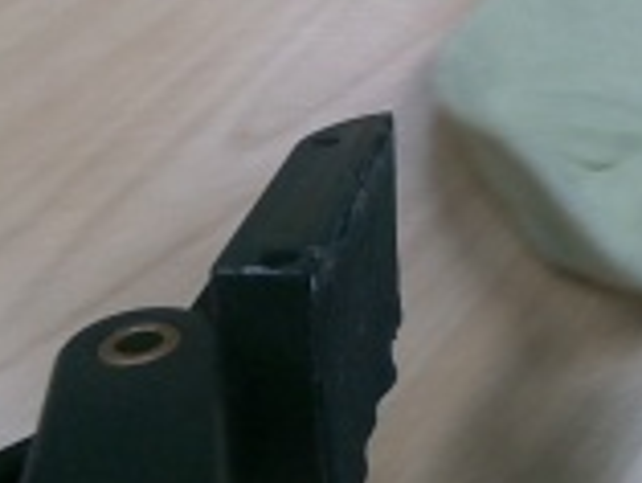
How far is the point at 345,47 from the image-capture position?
15.9 cm

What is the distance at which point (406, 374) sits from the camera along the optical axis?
0.132 metres

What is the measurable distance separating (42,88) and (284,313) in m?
0.098

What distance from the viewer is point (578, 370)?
13.1cm

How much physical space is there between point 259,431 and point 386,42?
98mm

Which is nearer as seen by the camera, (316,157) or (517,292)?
(316,157)

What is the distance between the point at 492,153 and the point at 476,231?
1.3 centimetres

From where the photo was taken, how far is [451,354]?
13.4 cm

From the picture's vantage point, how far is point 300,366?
2.95 inches

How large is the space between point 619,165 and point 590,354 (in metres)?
0.034

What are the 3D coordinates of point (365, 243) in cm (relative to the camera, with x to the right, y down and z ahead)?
(0.5, 0.0, 8.8)

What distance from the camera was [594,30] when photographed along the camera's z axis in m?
0.159

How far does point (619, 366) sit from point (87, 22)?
10.6 centimetres

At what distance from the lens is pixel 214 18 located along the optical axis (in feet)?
0.532

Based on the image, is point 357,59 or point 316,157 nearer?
point 316,157

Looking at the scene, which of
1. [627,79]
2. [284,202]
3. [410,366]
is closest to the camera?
[284,202]

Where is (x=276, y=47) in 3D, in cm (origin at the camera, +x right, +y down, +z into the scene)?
(-0.7, -3.4, 15.9)

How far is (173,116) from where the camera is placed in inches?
6.04

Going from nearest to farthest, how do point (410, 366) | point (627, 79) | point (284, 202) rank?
1. point (284, 202)
2. point (410, 366)
3. point (627, 79)

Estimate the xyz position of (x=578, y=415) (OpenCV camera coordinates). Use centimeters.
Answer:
(3.8, 2.6, 12.8)

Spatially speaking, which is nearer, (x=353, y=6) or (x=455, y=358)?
(x=455, y=358)

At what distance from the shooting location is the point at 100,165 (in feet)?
0.490
